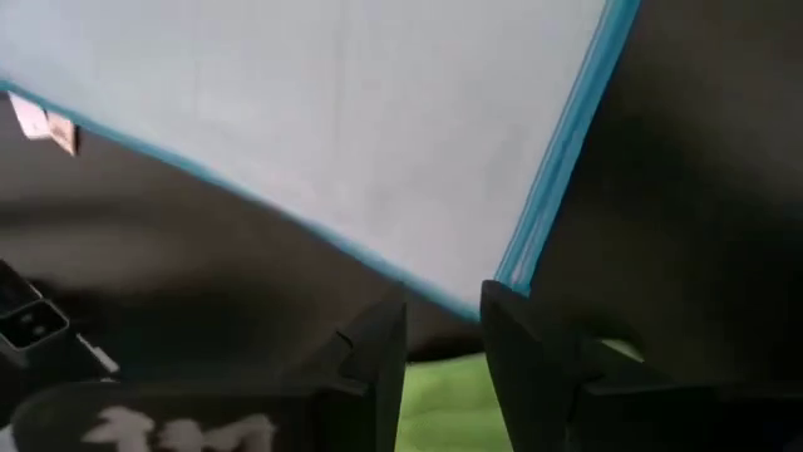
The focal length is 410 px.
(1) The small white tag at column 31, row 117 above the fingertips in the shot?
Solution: yes
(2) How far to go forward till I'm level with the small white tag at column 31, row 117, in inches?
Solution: 8.8in
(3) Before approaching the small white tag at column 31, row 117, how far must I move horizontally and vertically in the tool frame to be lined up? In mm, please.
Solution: left 297mm and up 27mm
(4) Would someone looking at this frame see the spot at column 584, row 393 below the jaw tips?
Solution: yes
